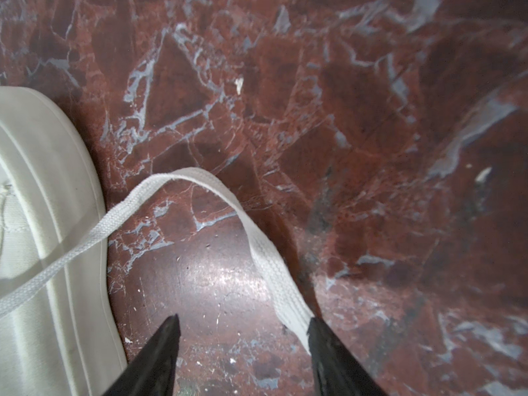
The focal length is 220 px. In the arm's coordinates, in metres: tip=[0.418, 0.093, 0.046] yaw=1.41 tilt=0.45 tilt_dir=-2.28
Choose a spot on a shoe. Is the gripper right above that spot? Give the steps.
Shoe: at (25, 336)
Where the gripper would land: (262, 280)
Offset right in the image ≈ -0.129 m
Offset up in the image ≈ -0.033 m
Image right, in the arm's axes = (cos(yaw), sin(yaw)) = (cos(1.41), sin(1.41)) = (0.160, 0.987)
Image up, in the arm's axes = (-sin(yaw), cos(yaw)) = (-0.987, 0.160)
Move = offset right × image right + offset up × image up = -0.129 × (0.160, 0.987) + (-0.033) × (-0.987, 0.160) = (0.012, -0.133) m
Target = tip + move = (0.418, 0.093) + (0.012, -0.133) = (0.430, -0.040) m
Distance to move = √(0.012² + (-0.133)²) = 0.134 m
Lined up (within 0.02 m)? 0.134 ≥ 0.02, so no
